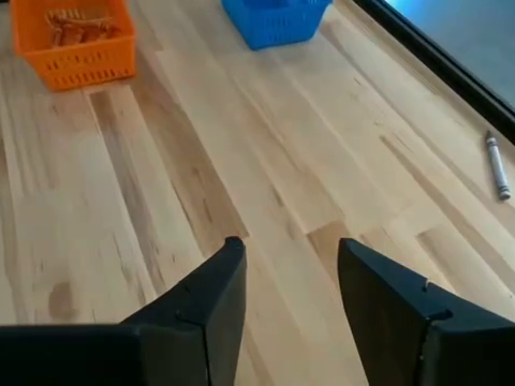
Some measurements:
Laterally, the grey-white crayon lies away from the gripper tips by 23.7 centimeters to the right.
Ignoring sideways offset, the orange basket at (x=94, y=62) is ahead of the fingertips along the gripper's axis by 29.3 centimeters.
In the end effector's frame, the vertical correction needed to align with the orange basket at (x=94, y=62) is 5.7 centimeters up.
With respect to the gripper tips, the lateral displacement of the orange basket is 19.1 centimeters to the left.
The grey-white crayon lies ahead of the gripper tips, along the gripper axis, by 27.3 centimeters.
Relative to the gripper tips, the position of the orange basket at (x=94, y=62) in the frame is higher.
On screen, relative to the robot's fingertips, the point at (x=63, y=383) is lower.
